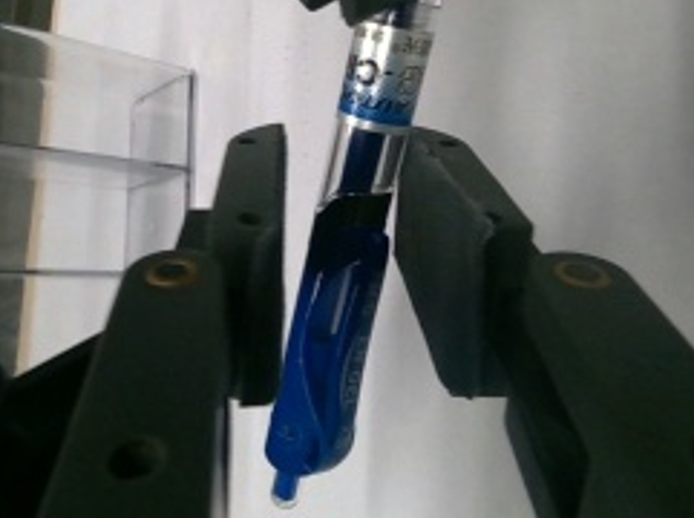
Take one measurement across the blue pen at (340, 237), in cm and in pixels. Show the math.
True span: about 1.2 cm
Edges: (312, 232), (388, 248)
Span in the image = sqrt((388 - 312)^2 + (248 - 232)^2) = 78 px
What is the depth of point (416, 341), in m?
0.154
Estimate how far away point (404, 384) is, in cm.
15.4
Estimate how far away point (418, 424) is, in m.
0.149
